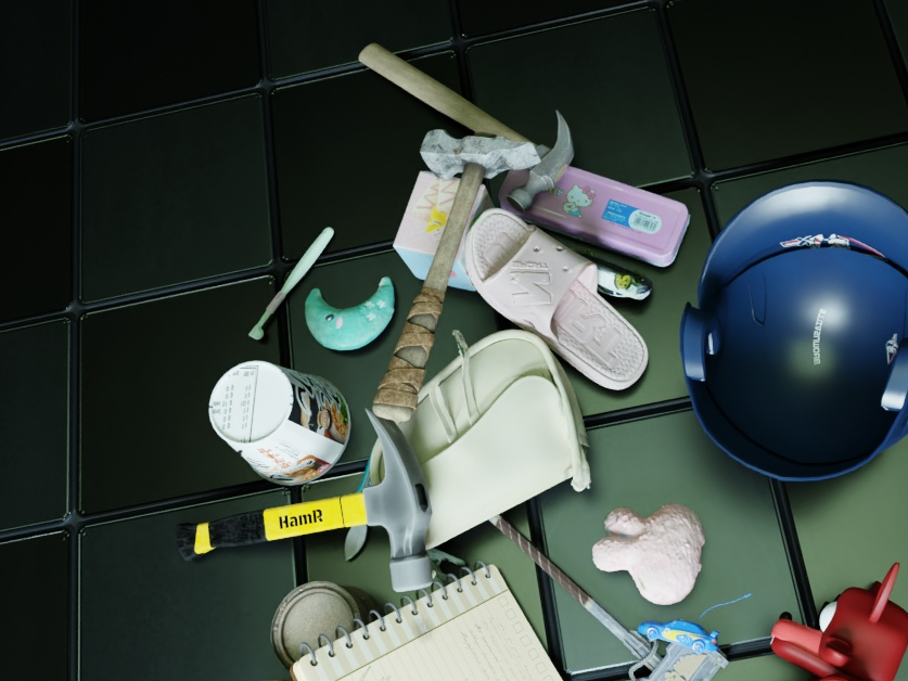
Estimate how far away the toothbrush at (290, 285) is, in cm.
114.2
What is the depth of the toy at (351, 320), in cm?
111.3
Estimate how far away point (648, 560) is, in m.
0.942
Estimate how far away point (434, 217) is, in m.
1.055
